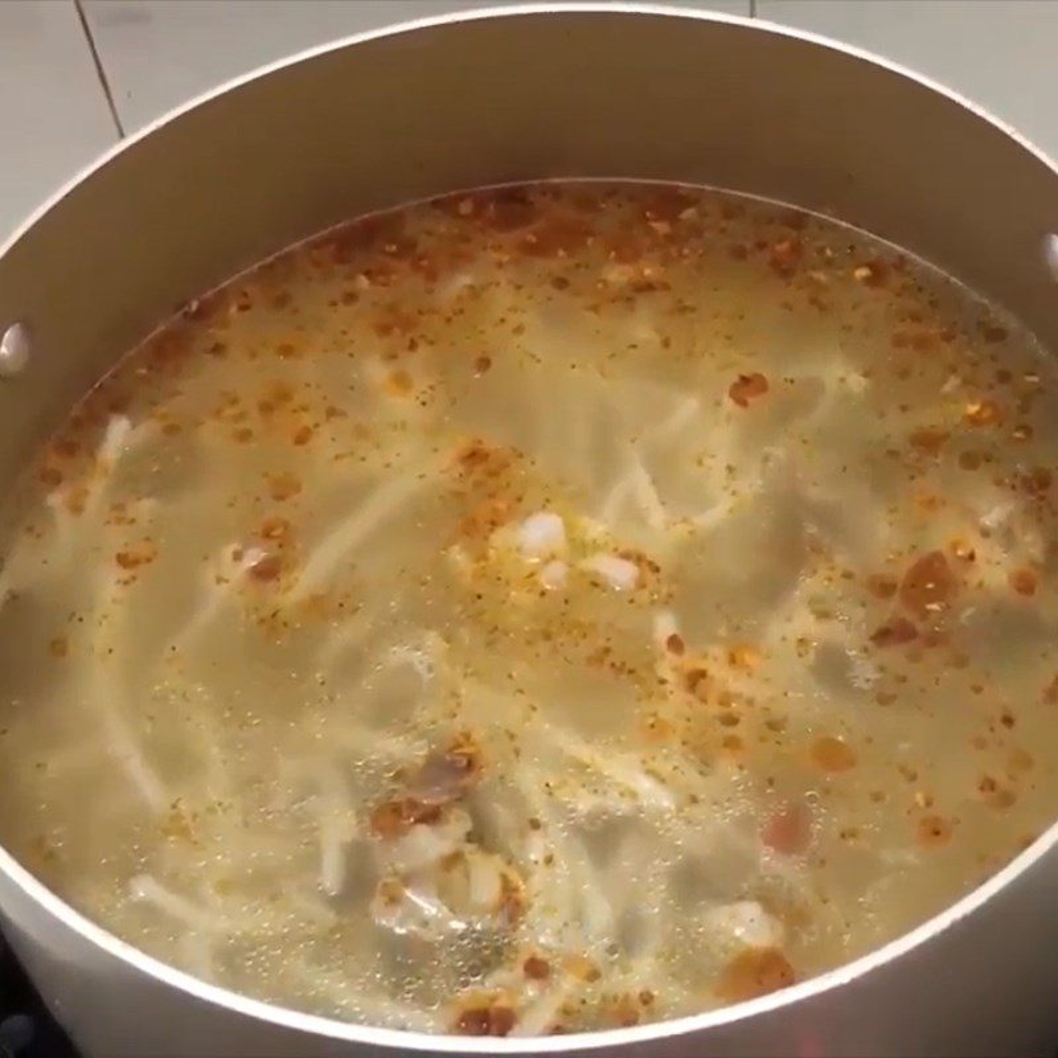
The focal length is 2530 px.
Compute the depth of the thick white noodle near (360,528) in camera coordinates. Round it. Don't use digits.
fifty-seven centimetres
